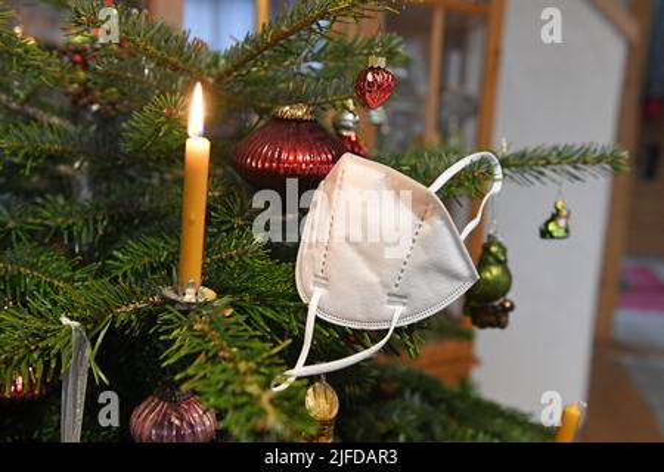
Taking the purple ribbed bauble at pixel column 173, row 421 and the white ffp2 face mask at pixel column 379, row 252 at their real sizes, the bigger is the white ffp2 face mask.
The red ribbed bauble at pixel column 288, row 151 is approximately 2.6 inches in width.
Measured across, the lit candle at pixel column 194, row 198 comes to 0.5 inches.
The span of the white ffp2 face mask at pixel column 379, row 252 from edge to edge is 3.9 inches.
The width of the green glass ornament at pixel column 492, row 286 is 1.1 inches.
